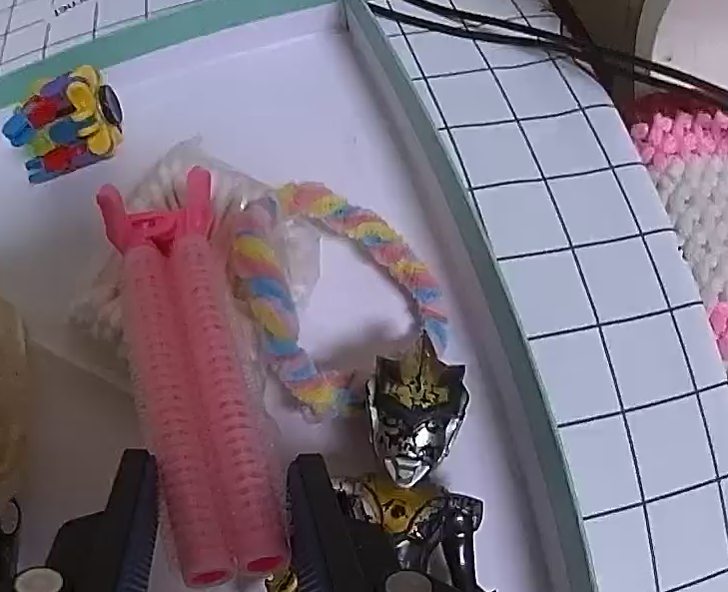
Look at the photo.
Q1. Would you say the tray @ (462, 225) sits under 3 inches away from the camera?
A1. no

